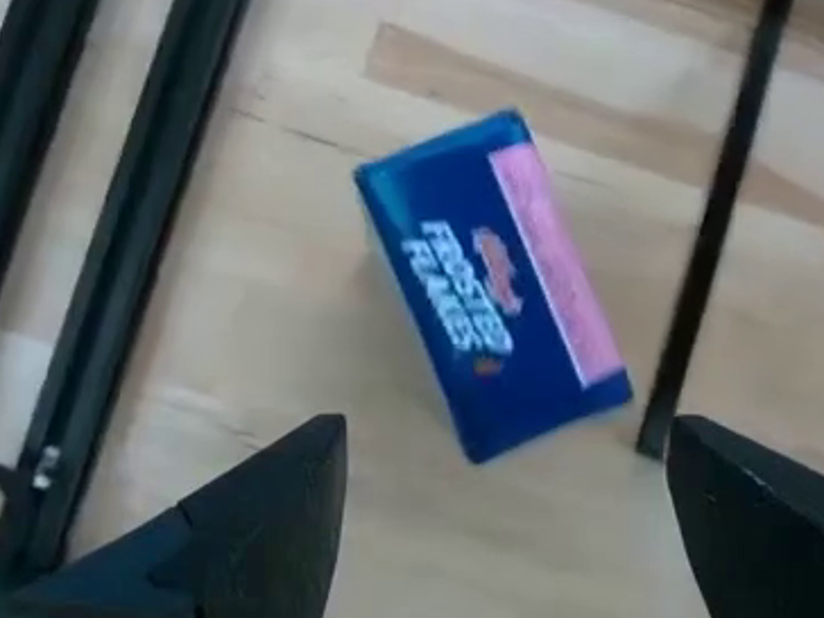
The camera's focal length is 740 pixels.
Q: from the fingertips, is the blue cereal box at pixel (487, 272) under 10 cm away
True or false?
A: true
